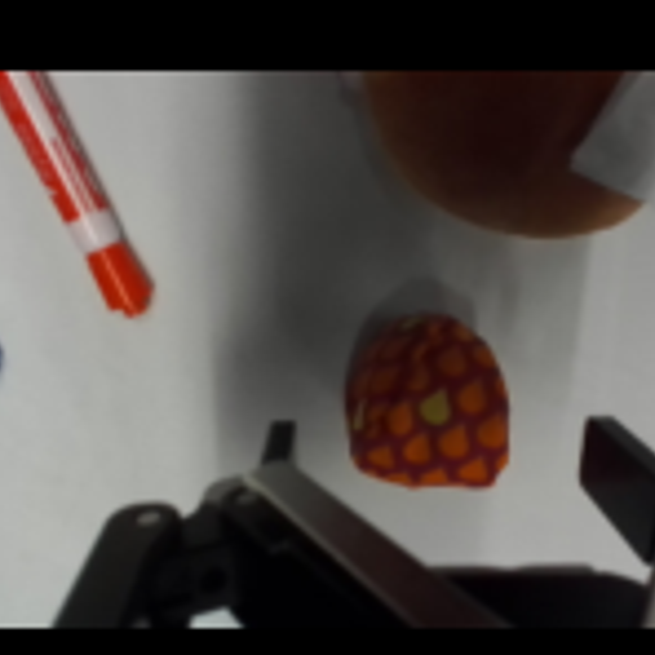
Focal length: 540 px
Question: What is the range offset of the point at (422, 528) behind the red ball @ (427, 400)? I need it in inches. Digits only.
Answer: 2.8

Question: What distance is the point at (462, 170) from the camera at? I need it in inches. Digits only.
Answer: 6.4

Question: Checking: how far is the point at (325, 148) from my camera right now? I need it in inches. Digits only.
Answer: 8.3

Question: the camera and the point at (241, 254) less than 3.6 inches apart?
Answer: no

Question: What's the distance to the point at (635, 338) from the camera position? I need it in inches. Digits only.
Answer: 9.2

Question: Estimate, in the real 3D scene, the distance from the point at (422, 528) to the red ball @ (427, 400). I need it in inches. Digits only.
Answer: 4.1

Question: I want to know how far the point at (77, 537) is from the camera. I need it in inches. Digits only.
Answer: 9.9

